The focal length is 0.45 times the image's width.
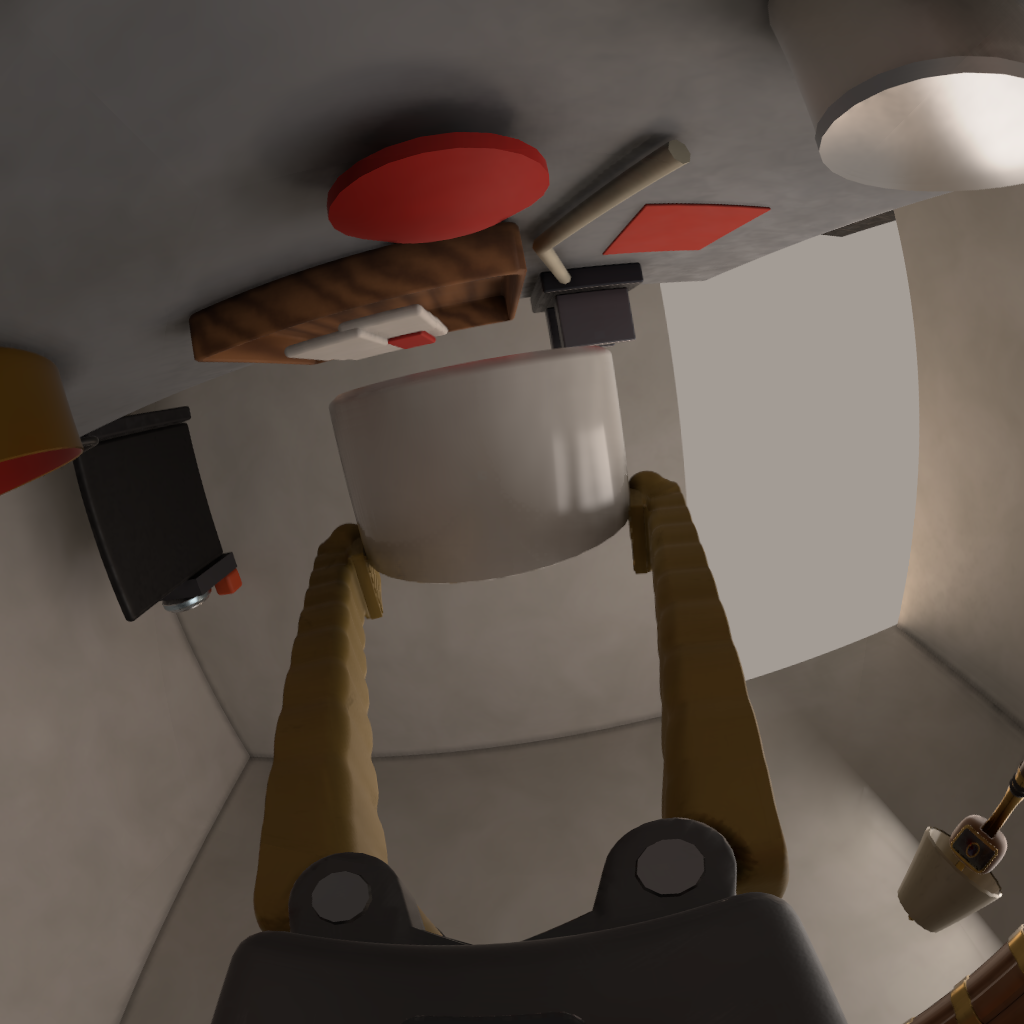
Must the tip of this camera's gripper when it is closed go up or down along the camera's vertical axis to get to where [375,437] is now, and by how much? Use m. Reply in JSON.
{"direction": "up", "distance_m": 0.038}

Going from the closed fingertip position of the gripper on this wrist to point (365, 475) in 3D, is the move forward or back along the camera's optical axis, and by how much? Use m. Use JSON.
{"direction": "back", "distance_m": 0.066}

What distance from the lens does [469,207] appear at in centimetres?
18.0

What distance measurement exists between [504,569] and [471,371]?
69 mm

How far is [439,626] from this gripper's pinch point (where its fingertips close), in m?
1.52

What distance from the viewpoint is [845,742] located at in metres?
1.35

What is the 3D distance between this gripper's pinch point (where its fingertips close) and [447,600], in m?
1.46

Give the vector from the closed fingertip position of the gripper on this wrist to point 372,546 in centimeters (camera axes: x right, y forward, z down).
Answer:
(-5.1, -5.0, 0.2)

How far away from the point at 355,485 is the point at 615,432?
0.11m

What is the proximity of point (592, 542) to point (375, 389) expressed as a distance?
9.7 cm

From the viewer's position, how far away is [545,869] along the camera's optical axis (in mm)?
1216

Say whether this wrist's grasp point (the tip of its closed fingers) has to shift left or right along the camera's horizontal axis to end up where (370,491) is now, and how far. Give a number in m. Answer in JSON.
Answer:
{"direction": "left", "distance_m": 0.047}

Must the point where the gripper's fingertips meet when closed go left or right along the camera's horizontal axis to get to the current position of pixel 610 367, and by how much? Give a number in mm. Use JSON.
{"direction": "right", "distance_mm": 46}

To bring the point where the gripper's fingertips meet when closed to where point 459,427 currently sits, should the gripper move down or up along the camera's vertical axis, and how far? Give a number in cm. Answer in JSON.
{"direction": "up", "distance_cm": 3.9}

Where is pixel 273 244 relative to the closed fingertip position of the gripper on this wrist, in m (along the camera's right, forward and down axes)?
(-0.152, 0.009, -0.189)

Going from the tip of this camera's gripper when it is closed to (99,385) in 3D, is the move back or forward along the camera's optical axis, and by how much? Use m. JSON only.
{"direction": "forward", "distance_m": 0.168}

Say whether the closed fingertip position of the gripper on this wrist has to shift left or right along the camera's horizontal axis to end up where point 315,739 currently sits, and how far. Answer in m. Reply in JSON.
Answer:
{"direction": "left", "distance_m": 0.037}

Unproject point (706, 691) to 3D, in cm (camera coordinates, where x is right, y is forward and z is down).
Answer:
(3.9, 8.2, 3.6)

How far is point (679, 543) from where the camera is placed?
153mm

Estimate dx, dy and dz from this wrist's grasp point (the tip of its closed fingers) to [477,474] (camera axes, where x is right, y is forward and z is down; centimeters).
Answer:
(-0.5, -8.1, -2.4)
